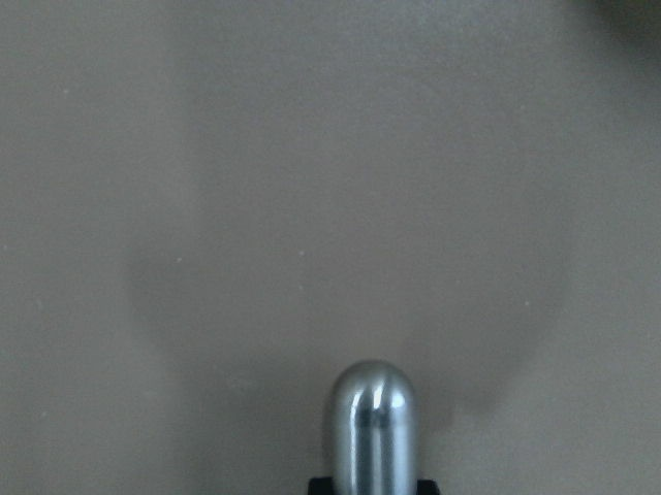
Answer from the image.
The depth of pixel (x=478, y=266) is 15 centimetres.
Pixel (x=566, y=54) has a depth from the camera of 14 centimetres.
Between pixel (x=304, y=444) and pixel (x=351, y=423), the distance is 3 centimetres.
